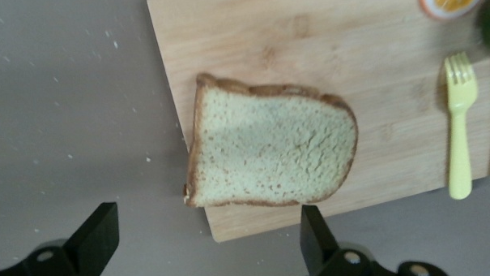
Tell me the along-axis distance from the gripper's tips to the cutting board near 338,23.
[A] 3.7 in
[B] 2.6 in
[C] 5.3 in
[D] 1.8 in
A
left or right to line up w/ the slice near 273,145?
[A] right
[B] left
A
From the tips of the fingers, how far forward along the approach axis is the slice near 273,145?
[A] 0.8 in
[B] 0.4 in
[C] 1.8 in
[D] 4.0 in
D
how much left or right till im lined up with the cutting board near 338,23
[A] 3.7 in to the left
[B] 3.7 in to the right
B
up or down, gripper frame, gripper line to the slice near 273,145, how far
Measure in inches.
0.3 in up
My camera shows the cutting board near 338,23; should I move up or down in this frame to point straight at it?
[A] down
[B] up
B
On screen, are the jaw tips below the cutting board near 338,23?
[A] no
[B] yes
B
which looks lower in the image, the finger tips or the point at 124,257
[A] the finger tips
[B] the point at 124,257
B
